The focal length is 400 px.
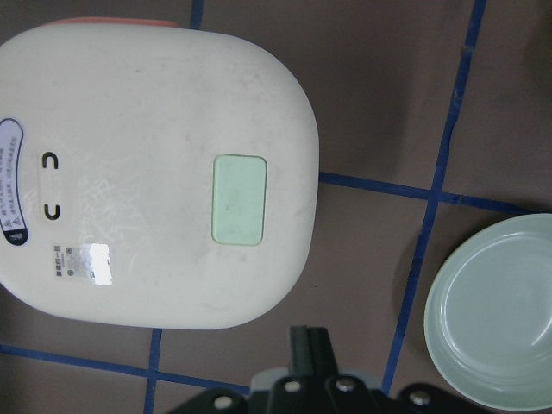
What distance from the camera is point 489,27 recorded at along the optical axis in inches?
13.75

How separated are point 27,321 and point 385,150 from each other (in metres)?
0.41

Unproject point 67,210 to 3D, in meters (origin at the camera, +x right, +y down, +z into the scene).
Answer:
(-0.107, 0.003, 0.200)

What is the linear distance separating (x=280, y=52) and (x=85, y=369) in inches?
15.24

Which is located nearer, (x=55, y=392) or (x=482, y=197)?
(x=482, y=197)

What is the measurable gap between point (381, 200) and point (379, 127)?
0.07m

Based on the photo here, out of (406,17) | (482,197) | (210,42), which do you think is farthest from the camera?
(482,197)

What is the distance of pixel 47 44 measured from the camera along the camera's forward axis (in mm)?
187

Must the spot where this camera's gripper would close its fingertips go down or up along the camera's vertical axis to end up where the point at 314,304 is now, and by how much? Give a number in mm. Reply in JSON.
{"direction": "down", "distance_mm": 42}

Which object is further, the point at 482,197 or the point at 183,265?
the point at 482,197

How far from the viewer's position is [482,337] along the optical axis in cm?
39.8

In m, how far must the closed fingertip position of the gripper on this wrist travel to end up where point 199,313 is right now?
0.07

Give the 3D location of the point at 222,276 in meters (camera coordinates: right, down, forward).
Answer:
(-0.030, 0.037, 0.205)

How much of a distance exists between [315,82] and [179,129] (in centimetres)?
20.5

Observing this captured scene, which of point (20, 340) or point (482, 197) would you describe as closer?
point (482, 197)

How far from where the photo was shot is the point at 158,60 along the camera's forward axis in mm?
186

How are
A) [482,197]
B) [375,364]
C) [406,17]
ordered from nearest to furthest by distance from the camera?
1. [406,17]
2. [482,197]
3. [375,364]

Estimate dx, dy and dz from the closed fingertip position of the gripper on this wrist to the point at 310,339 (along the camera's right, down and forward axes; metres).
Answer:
(0.000, -0.011, -0.014)

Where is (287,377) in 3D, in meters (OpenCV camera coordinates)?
(0.002, 0.051, 0.117)

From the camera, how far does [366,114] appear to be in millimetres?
368

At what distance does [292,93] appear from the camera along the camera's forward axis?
19.6cm

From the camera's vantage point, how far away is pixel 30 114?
191 mm

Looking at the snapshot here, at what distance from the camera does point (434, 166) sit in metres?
0.38

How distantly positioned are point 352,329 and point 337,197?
0.14 meters

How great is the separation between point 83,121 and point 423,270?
0.33 m

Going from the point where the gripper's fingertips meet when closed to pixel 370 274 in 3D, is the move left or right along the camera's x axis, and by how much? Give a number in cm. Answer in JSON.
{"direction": "right", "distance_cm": 7.8}

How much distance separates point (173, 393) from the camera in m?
0.43
